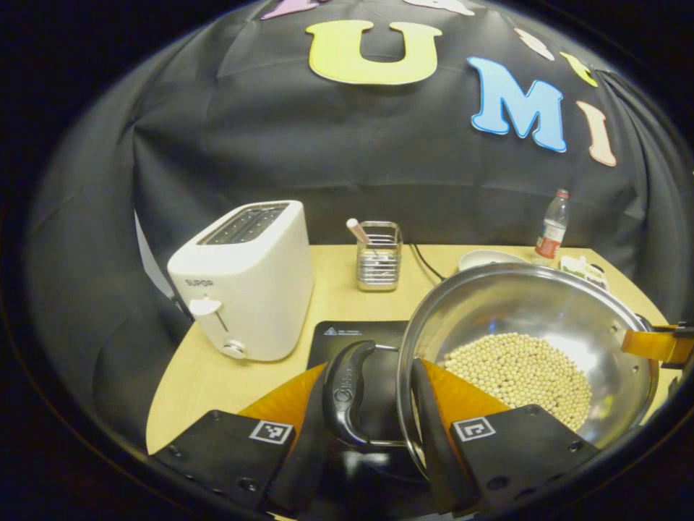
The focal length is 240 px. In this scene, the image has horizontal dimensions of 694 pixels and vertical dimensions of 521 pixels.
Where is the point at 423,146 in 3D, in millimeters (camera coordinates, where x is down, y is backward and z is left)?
(-301, -453, -169)

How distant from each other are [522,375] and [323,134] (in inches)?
22.63

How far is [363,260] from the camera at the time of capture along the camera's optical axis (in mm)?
407

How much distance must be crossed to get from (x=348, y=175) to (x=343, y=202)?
75mm

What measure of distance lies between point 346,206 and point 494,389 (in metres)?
0.493

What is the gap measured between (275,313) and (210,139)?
51.8 cm

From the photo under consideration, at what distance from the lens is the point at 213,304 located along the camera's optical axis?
194mm

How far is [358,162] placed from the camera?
0.476 m

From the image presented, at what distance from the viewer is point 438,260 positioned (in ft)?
1.649

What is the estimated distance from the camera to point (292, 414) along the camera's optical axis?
3.05 inches

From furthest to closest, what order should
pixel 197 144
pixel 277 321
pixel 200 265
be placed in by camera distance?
pixel 197 144 → pixel 277 321 → pixel 200 265

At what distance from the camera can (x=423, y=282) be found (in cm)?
42.9

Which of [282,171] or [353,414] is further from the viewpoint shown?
[282,171]

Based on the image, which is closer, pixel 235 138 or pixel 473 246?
pixel 235 138

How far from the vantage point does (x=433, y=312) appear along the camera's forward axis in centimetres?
16.8

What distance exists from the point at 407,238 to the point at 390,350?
409mm

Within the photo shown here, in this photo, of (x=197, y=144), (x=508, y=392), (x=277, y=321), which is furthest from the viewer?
(x=197, y=144)

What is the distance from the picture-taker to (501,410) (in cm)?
6.0

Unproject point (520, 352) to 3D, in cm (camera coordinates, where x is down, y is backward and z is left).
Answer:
(10.8, -16.8, -17.4)

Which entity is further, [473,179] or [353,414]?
[473,179]

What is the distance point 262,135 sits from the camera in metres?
0.433

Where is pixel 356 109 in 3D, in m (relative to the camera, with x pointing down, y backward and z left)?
(-0.379, -0.409, -0.010)

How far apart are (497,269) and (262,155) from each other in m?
0.521
